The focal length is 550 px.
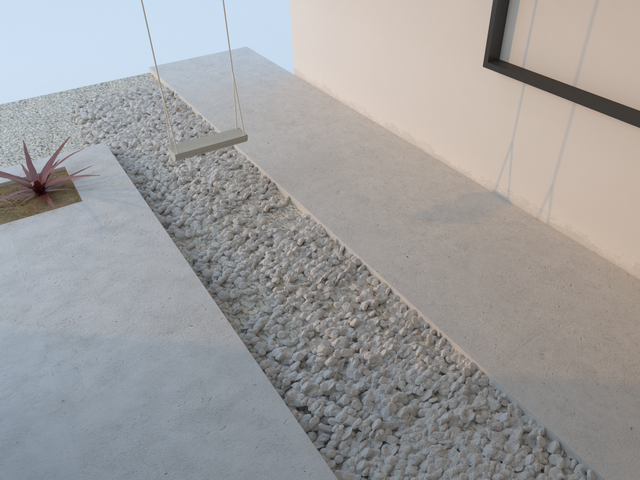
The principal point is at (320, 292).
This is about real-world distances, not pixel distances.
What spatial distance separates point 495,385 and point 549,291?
27.3 inches

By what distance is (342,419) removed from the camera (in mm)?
2183

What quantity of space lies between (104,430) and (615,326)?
7.44 feet

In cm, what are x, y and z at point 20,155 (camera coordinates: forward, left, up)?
(422, 229, 105)

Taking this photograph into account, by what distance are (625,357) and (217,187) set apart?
2.58 meters

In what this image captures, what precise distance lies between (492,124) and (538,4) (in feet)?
2.30

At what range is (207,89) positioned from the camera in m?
5.00

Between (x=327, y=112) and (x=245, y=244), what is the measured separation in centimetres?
183

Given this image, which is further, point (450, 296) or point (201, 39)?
point (201, 39)

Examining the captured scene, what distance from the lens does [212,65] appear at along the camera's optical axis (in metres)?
5.49

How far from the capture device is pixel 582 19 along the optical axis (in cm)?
255

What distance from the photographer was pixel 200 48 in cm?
816

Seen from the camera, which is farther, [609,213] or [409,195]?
[409,195]

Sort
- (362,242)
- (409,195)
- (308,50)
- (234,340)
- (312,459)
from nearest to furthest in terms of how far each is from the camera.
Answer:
(312,459)
(234,340)
(362,242)
(409,195)
(308,50)

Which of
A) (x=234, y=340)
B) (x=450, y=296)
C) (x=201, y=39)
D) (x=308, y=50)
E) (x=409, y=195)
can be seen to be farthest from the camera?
(x=201, y=39)

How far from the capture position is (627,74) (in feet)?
8.07

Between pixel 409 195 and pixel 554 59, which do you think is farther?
pixel 409 195

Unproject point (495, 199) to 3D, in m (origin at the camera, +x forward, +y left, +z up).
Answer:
(3.42, -1.09, 0.57)

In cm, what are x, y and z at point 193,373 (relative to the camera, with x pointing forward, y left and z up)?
(234, 54, -34)

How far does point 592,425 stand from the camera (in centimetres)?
214

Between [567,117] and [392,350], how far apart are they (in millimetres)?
1521

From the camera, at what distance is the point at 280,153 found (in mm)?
3983

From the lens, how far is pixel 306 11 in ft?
15.2
